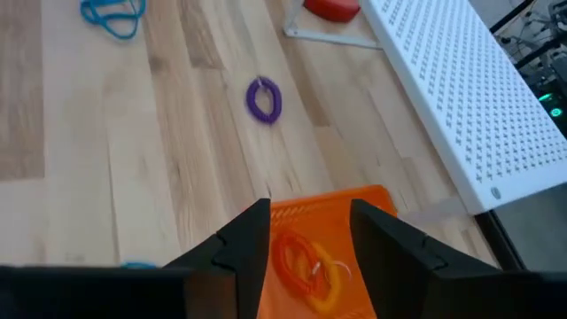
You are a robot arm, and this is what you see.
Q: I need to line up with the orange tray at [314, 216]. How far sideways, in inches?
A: 0.7 in right
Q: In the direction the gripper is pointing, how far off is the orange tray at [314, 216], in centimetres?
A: ~15.0 cm
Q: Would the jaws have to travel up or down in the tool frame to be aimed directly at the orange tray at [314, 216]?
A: down
